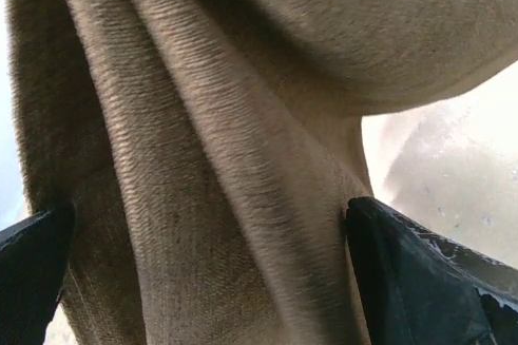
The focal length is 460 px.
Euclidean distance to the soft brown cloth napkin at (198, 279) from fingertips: 34 mm
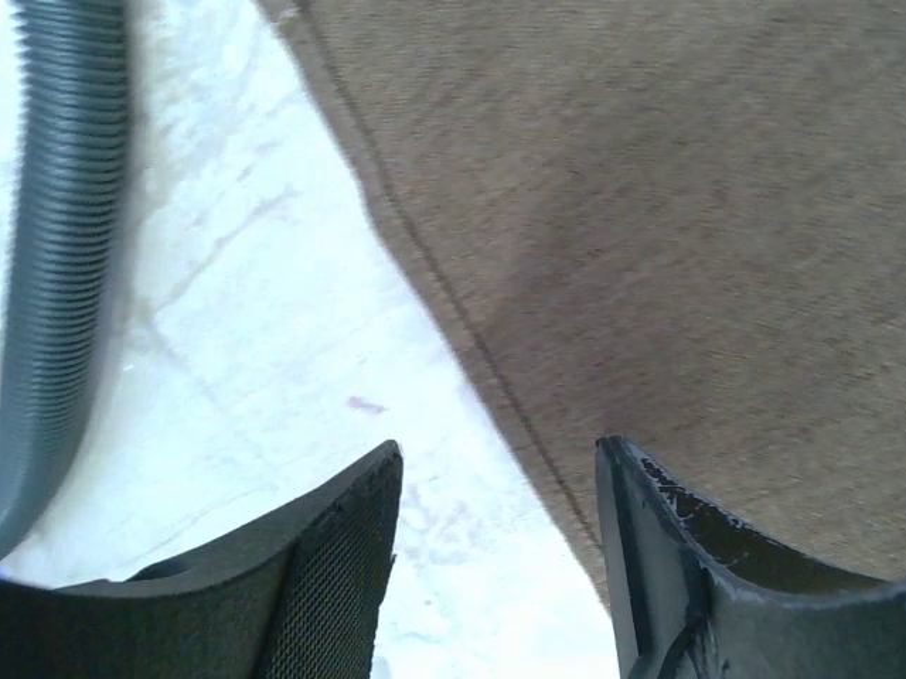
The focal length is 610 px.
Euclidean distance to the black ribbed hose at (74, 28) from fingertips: 164 mm
